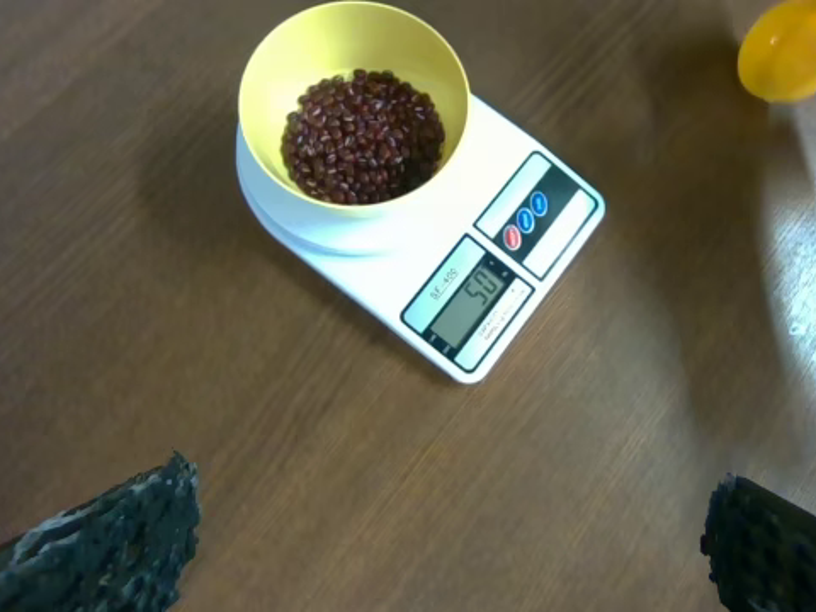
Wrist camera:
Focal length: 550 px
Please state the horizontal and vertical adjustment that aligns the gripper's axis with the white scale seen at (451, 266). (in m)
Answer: 0.006 m to the left / 0.054 m down
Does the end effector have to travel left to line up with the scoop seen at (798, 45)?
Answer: No
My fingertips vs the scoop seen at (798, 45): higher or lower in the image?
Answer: Lower
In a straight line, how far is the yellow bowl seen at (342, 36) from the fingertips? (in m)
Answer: 0.296 m
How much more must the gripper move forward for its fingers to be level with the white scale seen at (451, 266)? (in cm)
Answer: 24.2 cm
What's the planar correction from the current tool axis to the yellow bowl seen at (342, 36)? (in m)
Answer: 0.068 m to the left / 0.073 m up
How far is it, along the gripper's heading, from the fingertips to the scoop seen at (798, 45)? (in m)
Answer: 0.320 m
